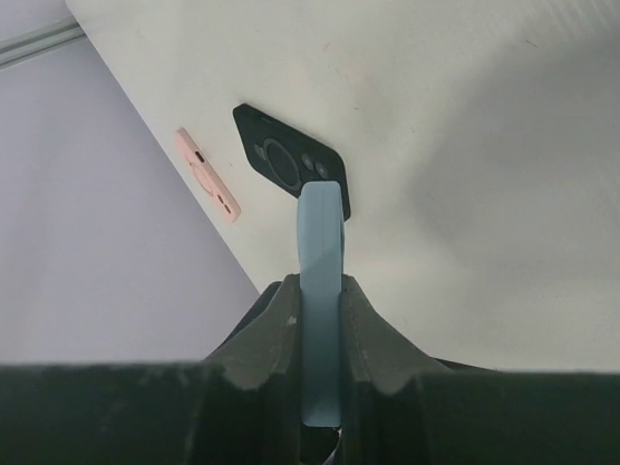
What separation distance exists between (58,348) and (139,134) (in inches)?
16.62

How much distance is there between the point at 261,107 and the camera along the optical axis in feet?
1.287

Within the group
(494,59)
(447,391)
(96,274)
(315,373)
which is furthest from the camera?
(96,274)

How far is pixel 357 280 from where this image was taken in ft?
1.441

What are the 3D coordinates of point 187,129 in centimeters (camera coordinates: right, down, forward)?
(-17.2, -14.5, 61.7)

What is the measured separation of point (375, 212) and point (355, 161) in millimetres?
45

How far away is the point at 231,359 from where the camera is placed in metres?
0.078

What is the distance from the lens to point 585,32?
15.3 cm

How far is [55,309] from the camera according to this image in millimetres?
780

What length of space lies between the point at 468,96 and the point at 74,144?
2.659 ft

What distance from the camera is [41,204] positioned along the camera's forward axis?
2.600ft

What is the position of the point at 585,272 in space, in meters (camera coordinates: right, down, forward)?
(0.138, 0.020, 0.211)

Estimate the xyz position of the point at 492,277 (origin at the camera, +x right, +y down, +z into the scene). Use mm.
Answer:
(115, 28, 270)

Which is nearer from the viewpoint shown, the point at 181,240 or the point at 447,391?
the point at 447,391

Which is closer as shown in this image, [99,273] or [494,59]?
[494,59]

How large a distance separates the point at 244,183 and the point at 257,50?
0.221 metres

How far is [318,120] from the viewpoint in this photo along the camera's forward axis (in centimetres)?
33.1

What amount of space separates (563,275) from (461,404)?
228 mm

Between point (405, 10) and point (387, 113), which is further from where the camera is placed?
point (387, 113)

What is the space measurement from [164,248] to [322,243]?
79.2cm

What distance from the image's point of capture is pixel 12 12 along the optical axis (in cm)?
73.7

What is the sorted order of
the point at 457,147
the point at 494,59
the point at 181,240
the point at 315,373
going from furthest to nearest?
the point at 181,240 > the point at 457,147 > the point at 494,59 > the point at 315,373

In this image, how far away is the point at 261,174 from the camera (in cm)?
45.1
